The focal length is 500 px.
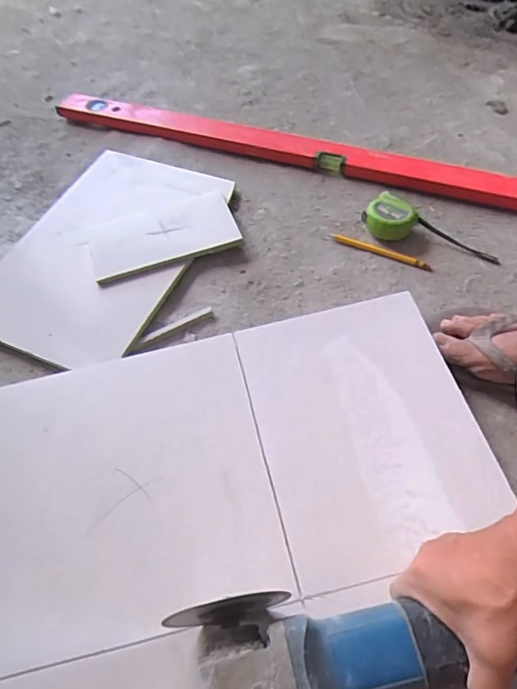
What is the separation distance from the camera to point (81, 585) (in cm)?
44.8

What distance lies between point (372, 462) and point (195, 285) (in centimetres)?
32.8

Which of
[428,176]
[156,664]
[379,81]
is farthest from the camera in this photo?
[379,81]

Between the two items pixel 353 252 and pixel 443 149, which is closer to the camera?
pixel 353 252

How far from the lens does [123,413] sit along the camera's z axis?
53.2 centimetres

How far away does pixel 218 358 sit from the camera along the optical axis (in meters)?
0.559

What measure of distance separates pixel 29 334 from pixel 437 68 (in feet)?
2.707

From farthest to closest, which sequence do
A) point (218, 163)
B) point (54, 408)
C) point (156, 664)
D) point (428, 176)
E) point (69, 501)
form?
point (218, 163) → point (428, 176) → point (54, 408) → point (69, 501) → point (156, 664)

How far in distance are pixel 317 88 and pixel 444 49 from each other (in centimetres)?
26.5

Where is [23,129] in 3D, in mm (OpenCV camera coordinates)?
(-405, -371, 867)

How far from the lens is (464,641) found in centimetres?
34.1

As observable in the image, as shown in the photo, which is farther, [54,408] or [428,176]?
[428,176]

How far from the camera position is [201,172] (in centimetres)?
77.6

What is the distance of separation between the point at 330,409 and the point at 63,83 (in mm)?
816

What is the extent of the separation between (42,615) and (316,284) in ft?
1.544

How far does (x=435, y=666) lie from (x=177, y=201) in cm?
62.4

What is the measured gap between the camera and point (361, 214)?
71.1 cm

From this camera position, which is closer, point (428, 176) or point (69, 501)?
point (69, 501)

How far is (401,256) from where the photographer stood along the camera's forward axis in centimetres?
67.4

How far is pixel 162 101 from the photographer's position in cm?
89.5

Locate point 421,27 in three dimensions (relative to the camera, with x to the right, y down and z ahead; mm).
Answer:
(320, -622, 985)

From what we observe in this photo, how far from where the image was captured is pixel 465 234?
0.688 m

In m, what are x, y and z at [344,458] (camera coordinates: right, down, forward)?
(0.085, 0.112, 0.493)
